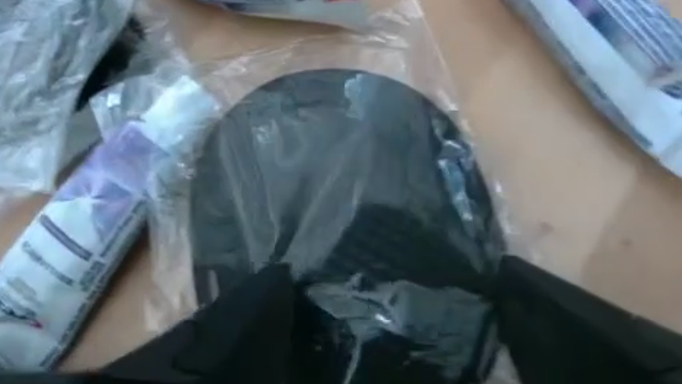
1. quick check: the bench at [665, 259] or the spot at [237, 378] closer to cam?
The closer one is the spot at [237, 378].
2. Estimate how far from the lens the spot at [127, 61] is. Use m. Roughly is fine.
0.16 meters.
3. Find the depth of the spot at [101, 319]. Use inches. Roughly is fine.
That's 5 inches.
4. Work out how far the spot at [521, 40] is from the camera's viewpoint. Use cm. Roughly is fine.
Roughly 14 centimeters from the viewpoint.
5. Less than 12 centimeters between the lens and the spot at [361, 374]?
Yes.
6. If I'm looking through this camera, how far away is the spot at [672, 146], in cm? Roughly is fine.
Its depth is about 11 centimeters.
